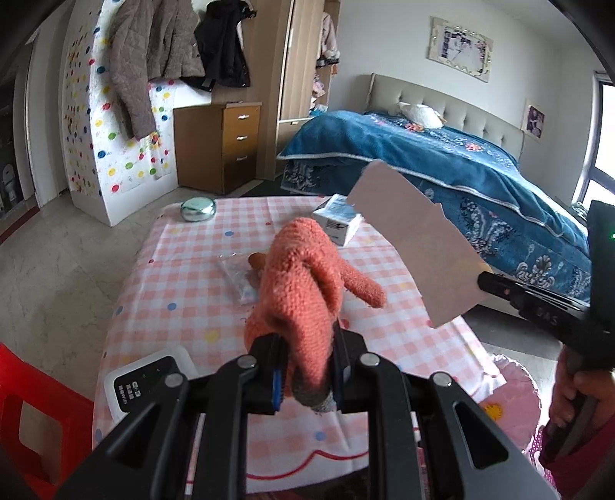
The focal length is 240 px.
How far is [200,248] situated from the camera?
12.91 inches

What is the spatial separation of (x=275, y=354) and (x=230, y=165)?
149.8 centimetres

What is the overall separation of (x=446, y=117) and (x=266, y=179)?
1.888 meters

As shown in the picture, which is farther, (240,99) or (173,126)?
(240,99)

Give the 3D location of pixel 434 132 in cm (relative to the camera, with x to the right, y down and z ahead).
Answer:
(110.7, -110.9, 162.1)

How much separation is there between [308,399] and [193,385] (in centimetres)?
4.5

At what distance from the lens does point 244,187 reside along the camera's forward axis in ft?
5.084

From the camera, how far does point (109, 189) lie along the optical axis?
3.110 ft

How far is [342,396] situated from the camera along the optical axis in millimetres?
65

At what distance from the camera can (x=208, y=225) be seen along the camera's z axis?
0.379 meters

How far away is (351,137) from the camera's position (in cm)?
51.7

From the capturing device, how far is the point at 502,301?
67.3 centimetres

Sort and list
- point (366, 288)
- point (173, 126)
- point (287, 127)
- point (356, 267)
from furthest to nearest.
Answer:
point (287, 127) → point (173, 126) → point (356, 267) → point (366, 288)

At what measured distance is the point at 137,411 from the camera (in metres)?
0.046

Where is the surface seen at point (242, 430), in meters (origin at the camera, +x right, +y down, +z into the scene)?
(-0.017, 0.046, 0.050)

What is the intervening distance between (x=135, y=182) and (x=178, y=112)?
0.536 m

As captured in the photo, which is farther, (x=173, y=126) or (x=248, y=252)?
(x=173, y=126)

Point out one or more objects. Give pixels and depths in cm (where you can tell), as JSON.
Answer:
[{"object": "round metal tin", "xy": [198, 209], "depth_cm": 37.7}, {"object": "worktop", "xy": [185, 285], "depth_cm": 26.7}, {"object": "clear crinkled bag", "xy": [238, 278]}, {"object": "orange knitted glove", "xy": [303, 285], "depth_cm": 8.7}]
